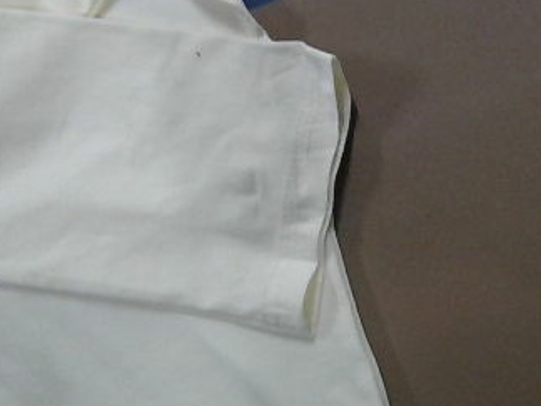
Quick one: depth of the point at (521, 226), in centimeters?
The point at (521, 226) appears at a camera distance of 28.4 centimeters.
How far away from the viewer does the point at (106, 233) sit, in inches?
From the viewpoint of this photo, the point at (106, 233) is 14.2 inches away.
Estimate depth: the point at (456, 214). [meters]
In camera coordinates, the point at (456, 214) has a depth of 0.295 meters.
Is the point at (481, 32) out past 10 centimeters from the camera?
yes
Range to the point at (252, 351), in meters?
The distance from the camera to the point at (252, 351) is 0.332 meters.
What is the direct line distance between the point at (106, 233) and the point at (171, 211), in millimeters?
A string stretched from the point at (106, 233) to the point at (171, 211) would measure 34 millimeters.
